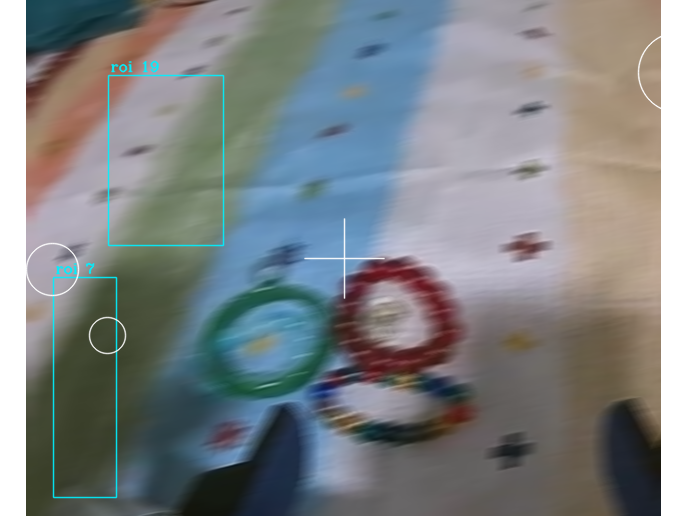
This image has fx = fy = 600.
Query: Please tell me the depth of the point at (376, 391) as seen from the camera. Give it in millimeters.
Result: 283 millimeters.
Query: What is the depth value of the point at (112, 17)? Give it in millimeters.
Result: 774 millimeters.
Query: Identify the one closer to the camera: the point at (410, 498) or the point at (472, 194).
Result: The point at (410, 498).
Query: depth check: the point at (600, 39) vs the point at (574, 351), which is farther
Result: The point at (600, 39).
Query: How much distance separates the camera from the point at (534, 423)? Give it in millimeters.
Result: 245 millimeters.
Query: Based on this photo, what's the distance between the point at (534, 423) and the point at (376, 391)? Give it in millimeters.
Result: 78 millimeters.
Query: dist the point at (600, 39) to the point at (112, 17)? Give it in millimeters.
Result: 673 millimeters.
